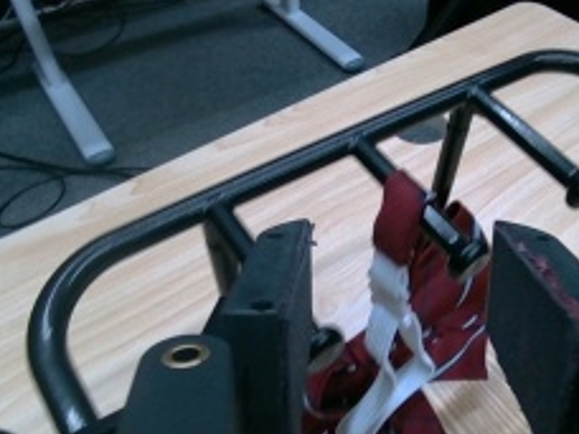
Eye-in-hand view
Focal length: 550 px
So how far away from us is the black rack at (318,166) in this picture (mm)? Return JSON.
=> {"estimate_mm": 153}
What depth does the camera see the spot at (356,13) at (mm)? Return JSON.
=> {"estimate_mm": 1809}
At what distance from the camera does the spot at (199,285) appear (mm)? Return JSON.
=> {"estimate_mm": 357}
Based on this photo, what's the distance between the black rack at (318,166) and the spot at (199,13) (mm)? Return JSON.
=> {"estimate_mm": 1821}
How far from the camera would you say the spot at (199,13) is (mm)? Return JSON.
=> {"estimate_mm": 1834}
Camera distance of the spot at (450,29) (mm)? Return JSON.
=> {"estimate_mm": 1463}
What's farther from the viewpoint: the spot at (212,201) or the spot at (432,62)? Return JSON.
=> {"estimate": "spot at (432,62)"}
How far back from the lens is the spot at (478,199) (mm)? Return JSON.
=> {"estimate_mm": 392}
